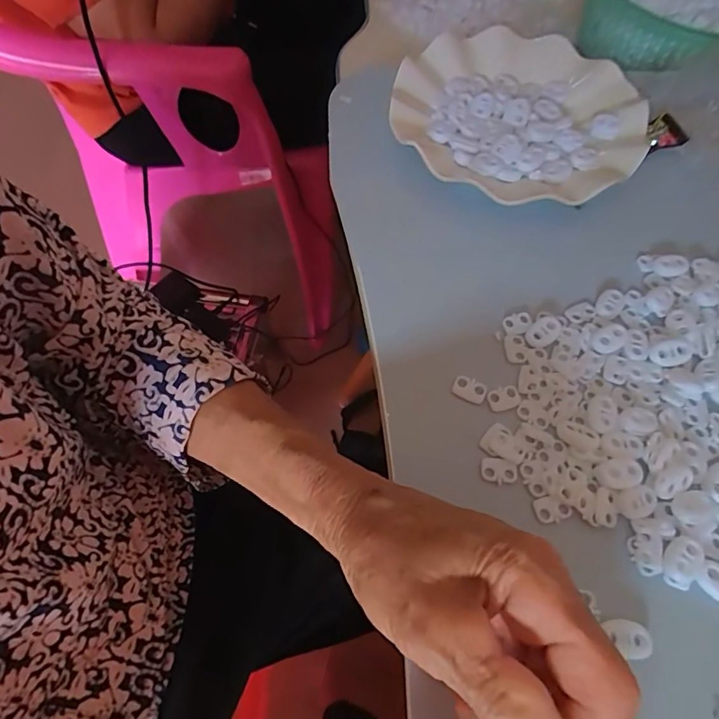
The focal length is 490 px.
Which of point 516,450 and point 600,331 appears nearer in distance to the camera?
point 516,450

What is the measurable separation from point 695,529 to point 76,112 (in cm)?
91.1

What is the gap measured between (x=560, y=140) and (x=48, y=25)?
0.634 meters

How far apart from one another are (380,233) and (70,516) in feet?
0.992

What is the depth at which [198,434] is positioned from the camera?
10.37 inches

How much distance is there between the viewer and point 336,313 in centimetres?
106.0

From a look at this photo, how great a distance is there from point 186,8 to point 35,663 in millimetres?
824

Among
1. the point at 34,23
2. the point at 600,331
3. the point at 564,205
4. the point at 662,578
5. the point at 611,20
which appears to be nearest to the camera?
the point at 662,578

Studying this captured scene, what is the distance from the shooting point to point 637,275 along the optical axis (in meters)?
0.316

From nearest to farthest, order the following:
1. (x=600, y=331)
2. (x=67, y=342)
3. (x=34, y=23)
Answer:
(x=67, y=342), (x=600, y=331), (x=34, y=23)

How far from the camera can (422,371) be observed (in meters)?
0.281

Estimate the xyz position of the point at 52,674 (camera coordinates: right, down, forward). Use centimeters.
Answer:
(-15.1, 15.5, 23.9)

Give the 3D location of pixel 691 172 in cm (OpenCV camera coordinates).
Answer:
(24.6, -13.8, 36.1)

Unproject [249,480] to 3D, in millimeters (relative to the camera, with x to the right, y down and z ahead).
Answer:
(-56, 61, 247)

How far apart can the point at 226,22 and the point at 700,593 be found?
93.6cm

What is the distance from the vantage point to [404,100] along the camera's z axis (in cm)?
36.7

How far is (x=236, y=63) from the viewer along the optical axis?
0.608 meters

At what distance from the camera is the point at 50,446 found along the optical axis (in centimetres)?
22.8

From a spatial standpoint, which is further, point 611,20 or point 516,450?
point 611,20

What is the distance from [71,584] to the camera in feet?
0.769

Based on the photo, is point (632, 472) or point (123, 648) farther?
point (123, 648)

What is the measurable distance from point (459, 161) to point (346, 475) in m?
0.242

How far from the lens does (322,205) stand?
85.5 cm
